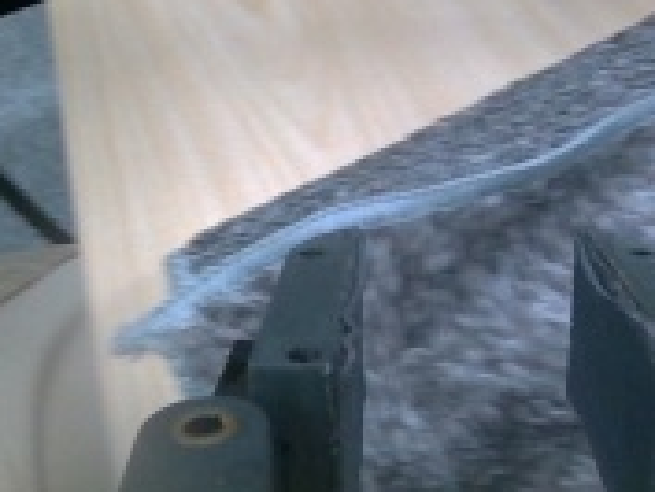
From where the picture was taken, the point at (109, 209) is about 23cm away.
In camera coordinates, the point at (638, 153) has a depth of 17cm.
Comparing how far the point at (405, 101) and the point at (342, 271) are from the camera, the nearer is the point at (342, 271).
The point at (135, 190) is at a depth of 23cm.
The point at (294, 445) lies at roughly 7cm from the camera.
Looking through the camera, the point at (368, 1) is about 26cm away.
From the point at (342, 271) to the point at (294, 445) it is 2cm.
